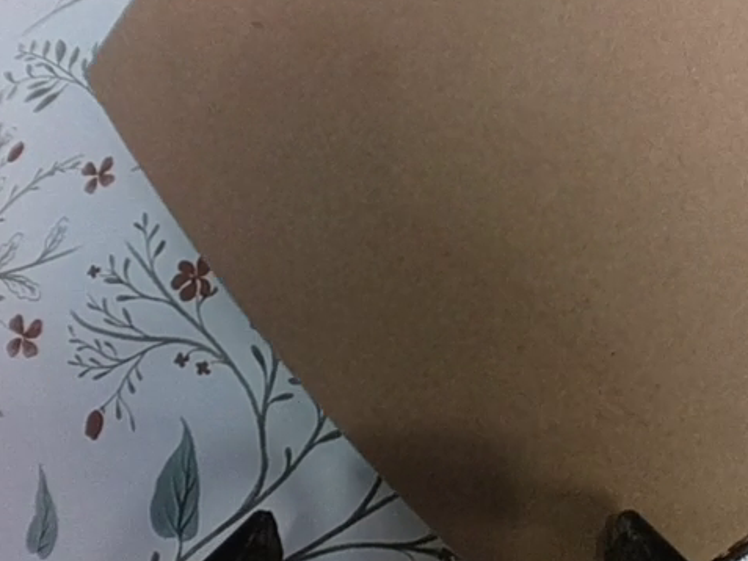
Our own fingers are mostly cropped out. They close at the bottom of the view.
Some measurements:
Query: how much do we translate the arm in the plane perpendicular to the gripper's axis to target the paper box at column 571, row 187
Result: 2.3 cm to the right, 6.1 cm up.
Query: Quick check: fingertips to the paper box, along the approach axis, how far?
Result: 2.9 cm.
